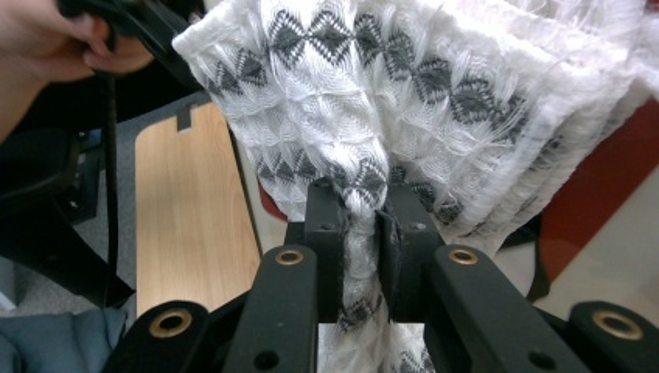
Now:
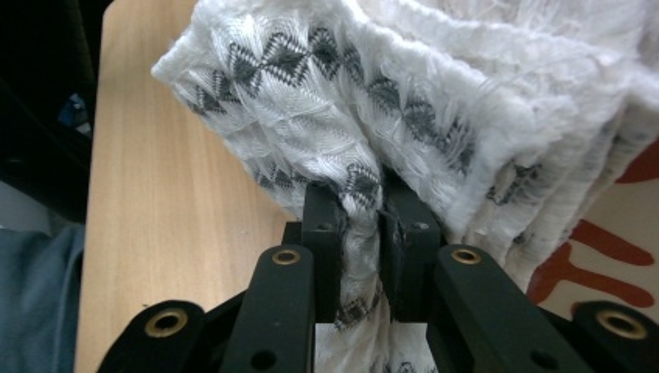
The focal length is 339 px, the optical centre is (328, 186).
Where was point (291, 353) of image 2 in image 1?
on the gripper
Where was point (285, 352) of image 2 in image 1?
on the gripper
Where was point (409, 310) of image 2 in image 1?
on the gripper
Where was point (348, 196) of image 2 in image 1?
moved
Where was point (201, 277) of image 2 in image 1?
hidden
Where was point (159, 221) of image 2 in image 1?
hidden
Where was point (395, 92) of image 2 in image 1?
moved
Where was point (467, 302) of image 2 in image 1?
on the gripper
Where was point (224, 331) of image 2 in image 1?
on the gripper
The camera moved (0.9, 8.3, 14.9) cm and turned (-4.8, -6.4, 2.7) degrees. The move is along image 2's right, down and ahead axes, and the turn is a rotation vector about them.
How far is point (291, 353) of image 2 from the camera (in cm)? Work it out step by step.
Same point in image 1: it moves with the camera, so can't triangulate
Depth ≈ 4.8 cm
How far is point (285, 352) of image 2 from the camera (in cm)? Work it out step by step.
Same point in image 1: it moves with the camera, so can't triangulate
Depth ≈ 4.8 cm
